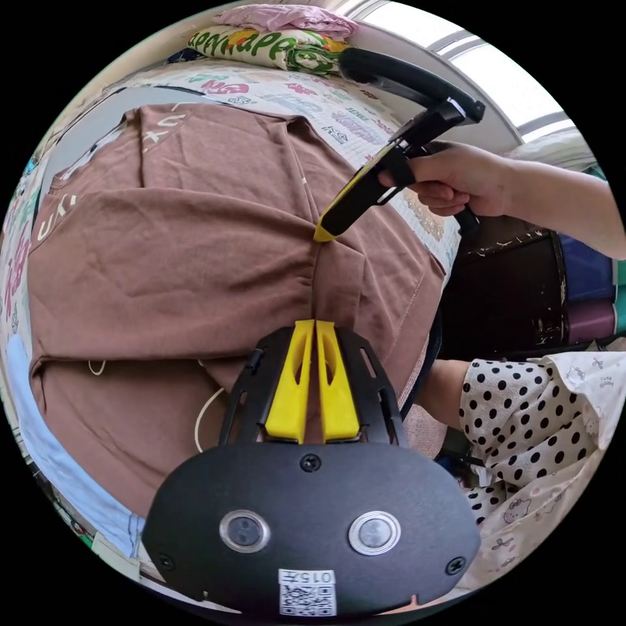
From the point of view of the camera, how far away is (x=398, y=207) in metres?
0.367
